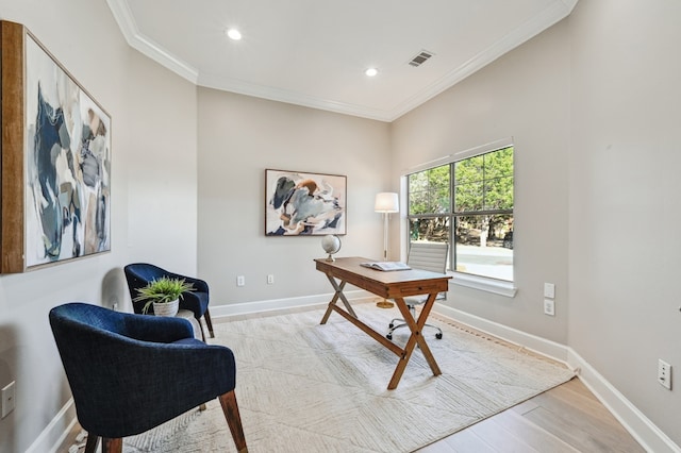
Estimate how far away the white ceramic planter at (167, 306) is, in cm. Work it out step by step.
Opposite edges: (153, 311), (178, 307)
Physical span ≈ 19.3 cm
Apparent span = √((178 − 153)² + (311 − 307)²) = 25 px
Focal length ≈ 280 px
Depth = focal length × physical span / apparent span = 280 × 19.3 / 25 = 216.2 cm
